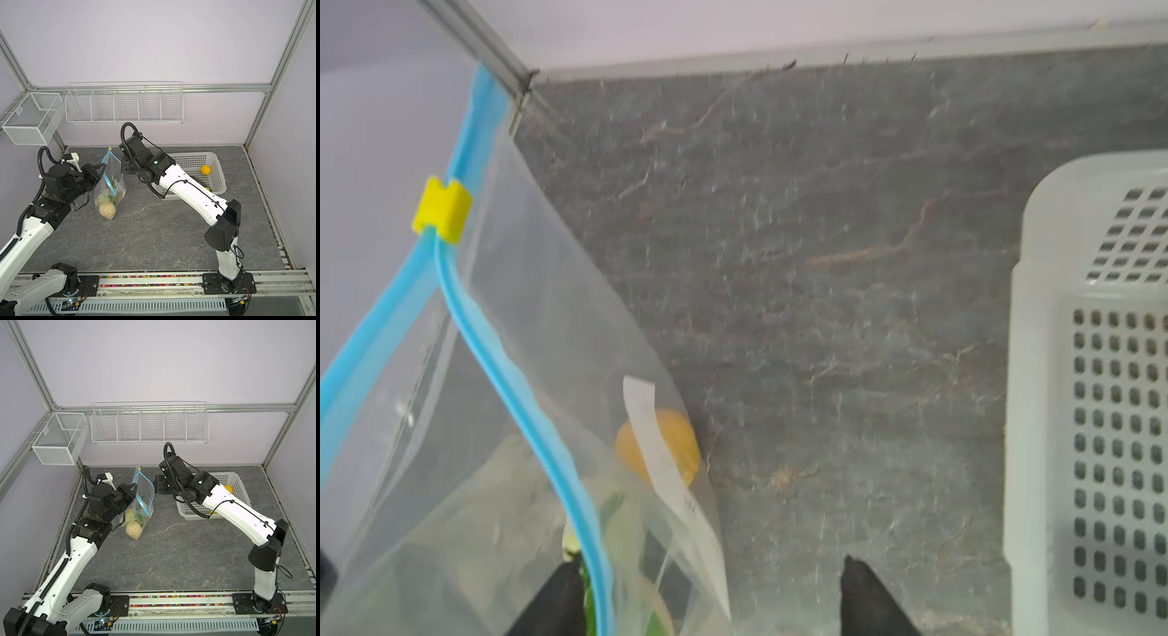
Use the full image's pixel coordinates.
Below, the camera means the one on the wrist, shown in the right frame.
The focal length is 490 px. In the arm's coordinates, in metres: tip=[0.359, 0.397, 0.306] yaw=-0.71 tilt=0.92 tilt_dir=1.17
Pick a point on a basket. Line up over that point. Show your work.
Basket: pixel (1042, 419)
Going straight down, the gripper lands at: (862, 542)
Error right in the picture ≈ 0.103 m
Error up in the picture ≈ 0.055 m
Picture right, in the arm's axes = (cos(yaw), sin(yaw)) = (cos(-0.71), sin(-0.71)) = (0.758, -0.652)
Picture up, in the arm's axes = (-sin(yaw), cos(yaw)) = (0.652, 0.758)
Move = error right × picture right + error up × picture up = 0.103 × (0.758, -0.652) + 0.055 × (0.652, 0.758) = (0.114, -0.025) m
Goal = tip + move = (0.359, 0.397) + (0.114, -0.025) = (0.473, 0.372) m
Distance to move = √(0.114² + (-0.025)²) = 0.117 m
Lined up before moving (within 0.02 m)? 0.117 ≥ 0.02, so no
